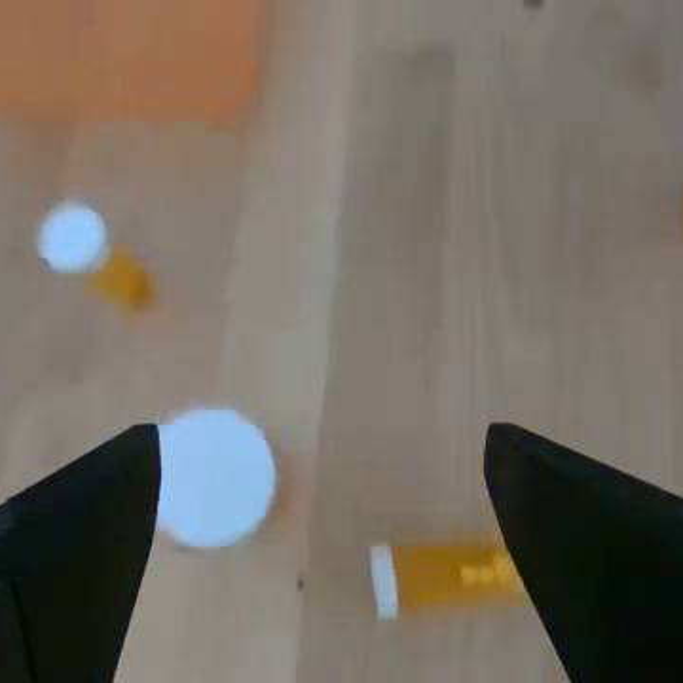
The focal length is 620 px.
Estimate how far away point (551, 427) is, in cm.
24.8
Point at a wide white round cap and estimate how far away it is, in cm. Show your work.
Position in the image: (217, 458)
Endpoints: (216, 547), (219, 411)
Apparent span = √((219 − 216)² + (547 − 411)²) = 136 px
Physical span ≈ 4.3 cm
Depth = focal length × physical span / apparent span = 620 × 4.3 / 136 = 19.6 cm
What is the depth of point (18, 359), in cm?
28.6
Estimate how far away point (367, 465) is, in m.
0.254
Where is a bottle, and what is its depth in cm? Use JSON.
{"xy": [78, 253], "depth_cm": 22.8}
